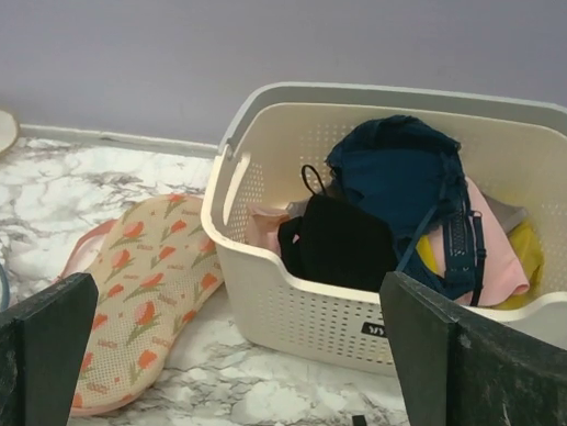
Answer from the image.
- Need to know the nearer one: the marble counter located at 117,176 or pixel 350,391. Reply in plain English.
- Looking at the marble counter located at 117,176 and pixel 350,391, the camera sits closer to pixel 350,391.
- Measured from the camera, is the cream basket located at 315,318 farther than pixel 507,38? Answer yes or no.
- no
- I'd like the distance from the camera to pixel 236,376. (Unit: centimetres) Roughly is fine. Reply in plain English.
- Relative to the camera, pixel 236,376 sits at a depth of 52 cm.
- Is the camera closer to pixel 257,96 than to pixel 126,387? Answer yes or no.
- no
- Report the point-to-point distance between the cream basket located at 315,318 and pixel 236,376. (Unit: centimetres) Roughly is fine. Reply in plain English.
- A string stretched from the cream basket located at 315,318 to pixel 236,376 would measure 13 cm.
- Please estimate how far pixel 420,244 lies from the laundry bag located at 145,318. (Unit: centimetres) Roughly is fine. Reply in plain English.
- The real-world distance between pixel 420,244 and the laundry bag located at 145,318 is approximately 31 cm.
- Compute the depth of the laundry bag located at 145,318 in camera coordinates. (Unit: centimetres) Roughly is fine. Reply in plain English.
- The camera is separated from the laundry bag located at 145,318 by 52 cm.
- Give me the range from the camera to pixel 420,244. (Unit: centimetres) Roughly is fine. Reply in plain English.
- The camera sees pixel 420,244 at a depth of 53 cm.
